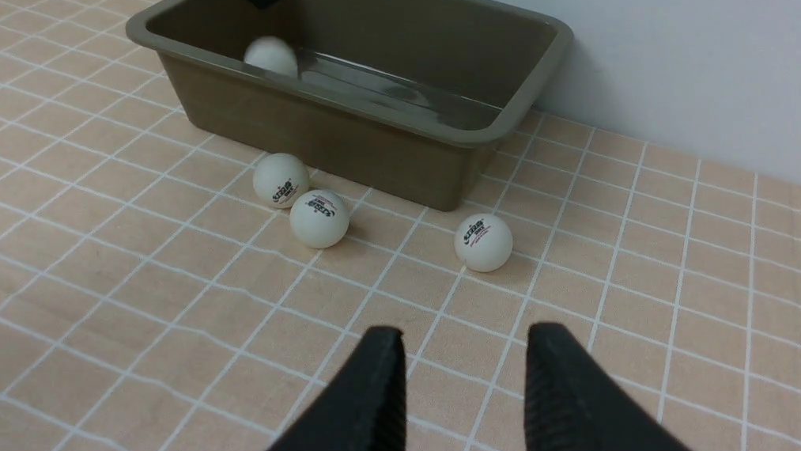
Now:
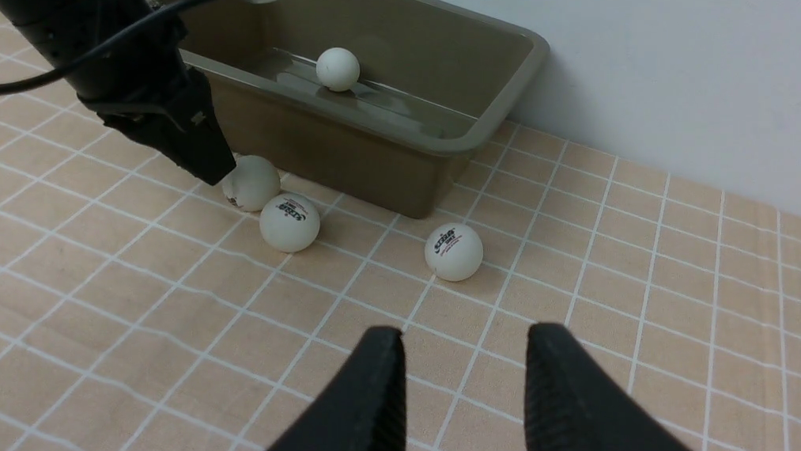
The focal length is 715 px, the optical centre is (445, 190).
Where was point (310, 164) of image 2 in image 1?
[337, 161]
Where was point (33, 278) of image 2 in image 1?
[72, 281]
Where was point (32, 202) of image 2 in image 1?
[68, 207]
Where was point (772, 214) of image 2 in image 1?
out of view
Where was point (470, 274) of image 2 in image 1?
[501, 264]
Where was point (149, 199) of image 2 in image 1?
[181, 200]
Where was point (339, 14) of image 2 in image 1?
[361, 10]
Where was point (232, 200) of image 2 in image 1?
[262, 198]
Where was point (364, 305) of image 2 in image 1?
[396, 298]
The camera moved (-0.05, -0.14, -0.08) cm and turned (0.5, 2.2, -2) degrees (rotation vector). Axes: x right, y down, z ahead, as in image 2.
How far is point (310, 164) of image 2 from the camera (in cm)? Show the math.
Match in image 1: (337, 161)
Lens distortion: small
Without the rotation = (337, 161) rotated by (-0.5, -2.2, 2) degrees = (310, 163)
Disparity in y = 163 - 164 = -1 px, too small to triangulate
Depth: about 54.6 cm
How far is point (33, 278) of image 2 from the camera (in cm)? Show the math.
Match in image 1: (72, 281)
Lens distortion: small
Without the rotation = (72, 281) rotated by (-0.5, -2.2, 2) degrees = (33, 275)
Disparity in y = 275 - 278 = -3 px, too small to triangulate
Depth: about 44.3 cm
